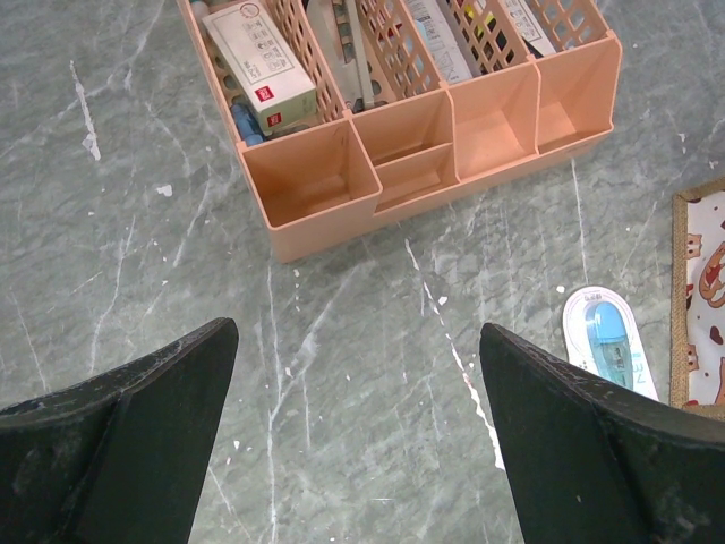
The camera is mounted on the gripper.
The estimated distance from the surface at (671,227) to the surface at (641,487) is 458 millimetres.
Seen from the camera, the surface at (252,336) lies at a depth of 363 millimetres.
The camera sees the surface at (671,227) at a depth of 431 millimetres.
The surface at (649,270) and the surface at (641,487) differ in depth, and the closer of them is the surface at (641,487).
